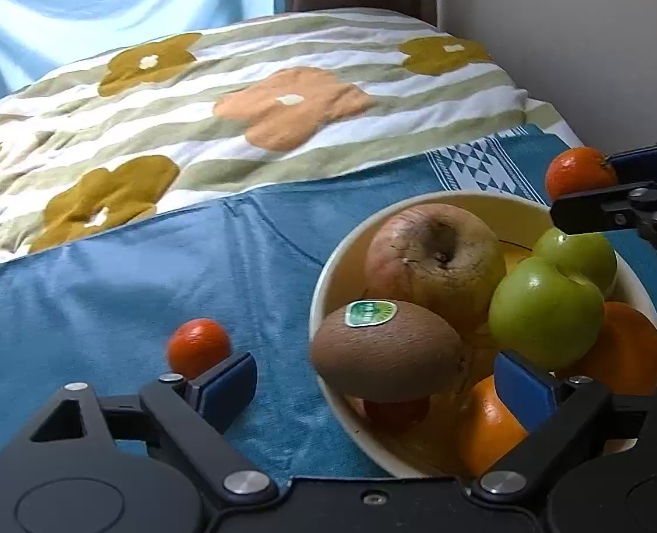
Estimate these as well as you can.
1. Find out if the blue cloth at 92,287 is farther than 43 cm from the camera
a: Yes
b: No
b: No
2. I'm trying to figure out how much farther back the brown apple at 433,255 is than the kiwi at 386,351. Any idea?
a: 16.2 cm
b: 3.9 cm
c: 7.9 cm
b: 3.9 cm
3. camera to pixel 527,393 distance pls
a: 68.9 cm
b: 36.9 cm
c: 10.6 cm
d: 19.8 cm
c: 10.6 cm
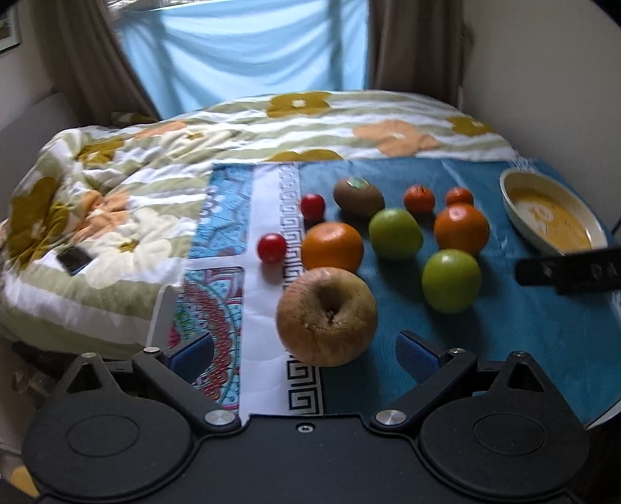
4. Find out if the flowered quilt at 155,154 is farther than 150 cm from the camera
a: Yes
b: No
b: No
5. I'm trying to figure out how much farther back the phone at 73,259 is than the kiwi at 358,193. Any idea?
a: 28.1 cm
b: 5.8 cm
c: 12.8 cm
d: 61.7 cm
a: 28.1 cm
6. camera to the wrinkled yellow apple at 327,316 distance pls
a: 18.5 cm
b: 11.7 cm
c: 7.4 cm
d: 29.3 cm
a: 18.5 cm
